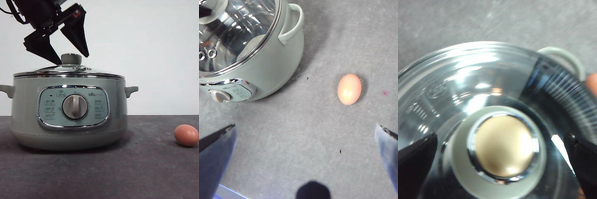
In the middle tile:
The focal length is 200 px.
Query: How far would I have to move to get from the pot located at column 276, row 69 to the egg located at column 348, row 89 in a straight line?
Result: Roughly 137 mm.
Query: From this photo, how wide is the egg located at column 348, row 89?
Result: Roughly 44 mm.
